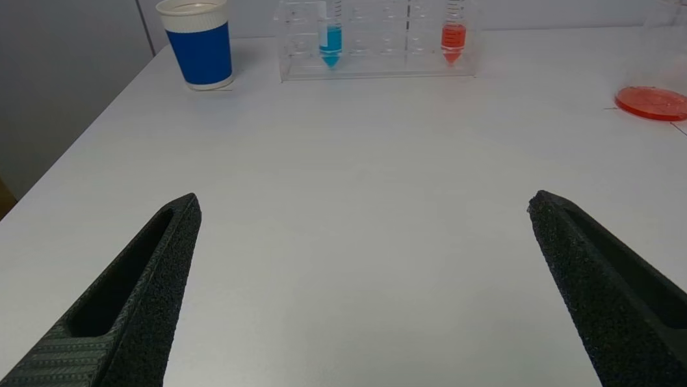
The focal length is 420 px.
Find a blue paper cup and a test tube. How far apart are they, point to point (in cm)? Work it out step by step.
Blue paper cup: at (195, 14), depth ~ 45.1 cm
Test tube: at (331, 45), depth ~ 51.4 cm
Difference in the image plane ~ 14.7 cm
Depth difference = 51.4 - 45.1 = 6.3 cm
Total distance = sqrt(difference in the image plane**2 + depth difference**2) = sqrt(14.7**2 + 6.3**2) = 16.0 cm
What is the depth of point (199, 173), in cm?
38.4
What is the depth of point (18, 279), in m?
0.298
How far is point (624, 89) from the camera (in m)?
0.453
